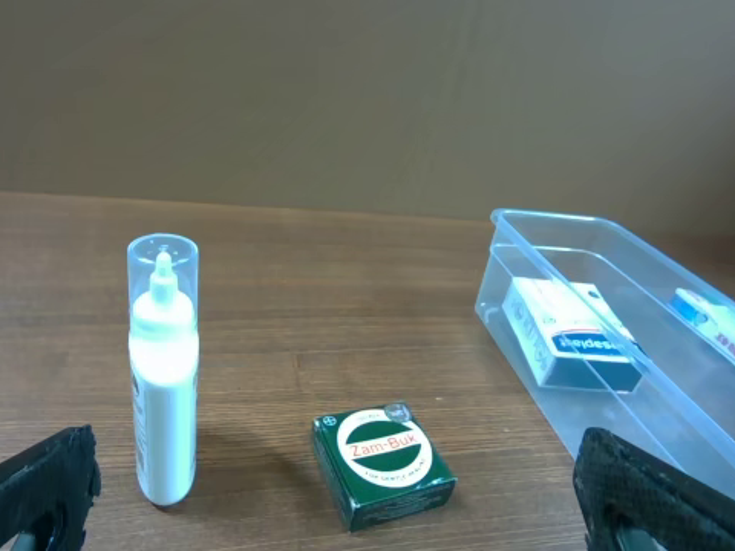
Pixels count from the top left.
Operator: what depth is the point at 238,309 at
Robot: 417 millimetres
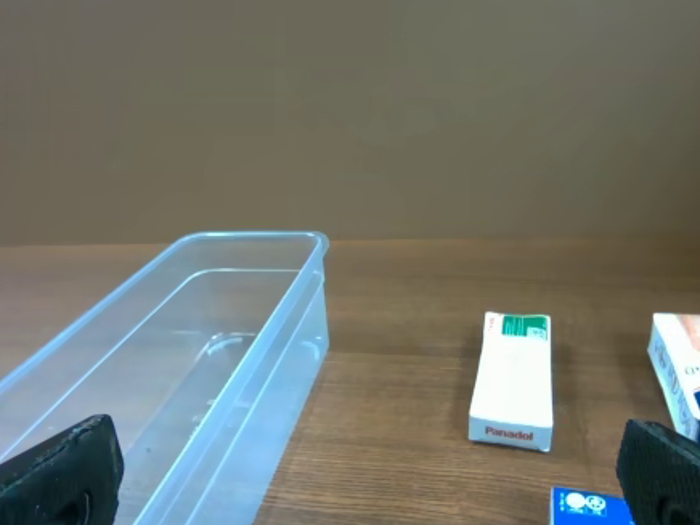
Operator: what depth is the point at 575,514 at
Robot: 250 millimetres
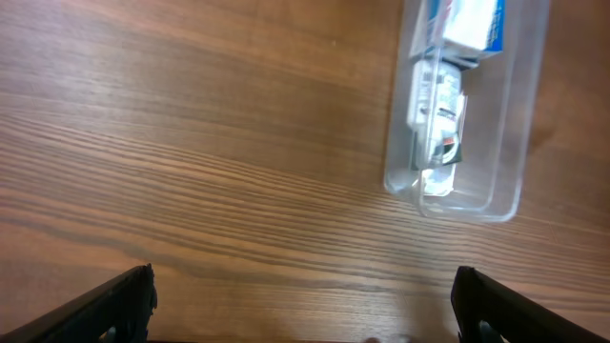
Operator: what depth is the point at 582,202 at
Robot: 503 millimetres
